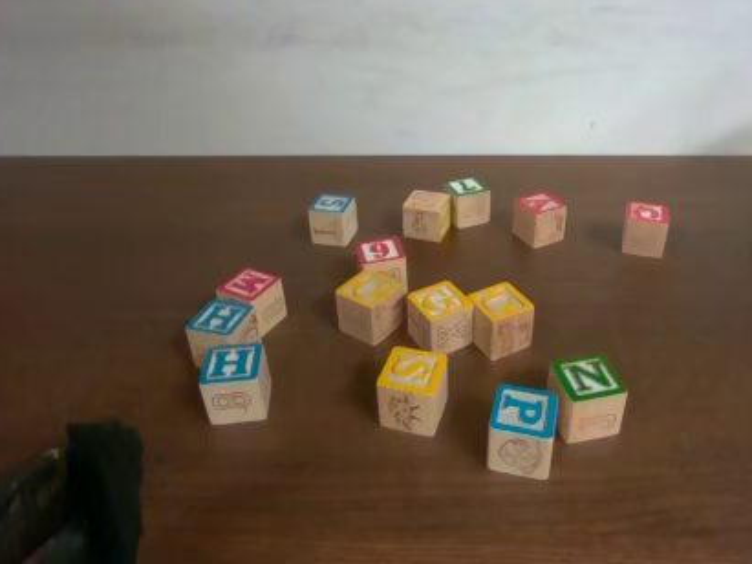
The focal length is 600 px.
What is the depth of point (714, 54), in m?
0.566
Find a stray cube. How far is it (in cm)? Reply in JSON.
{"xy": [524, 423], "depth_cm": 27.7}
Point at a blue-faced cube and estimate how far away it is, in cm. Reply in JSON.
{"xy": [235, 370], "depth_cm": 30.7}
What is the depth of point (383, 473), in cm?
28.8
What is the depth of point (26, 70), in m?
0.603
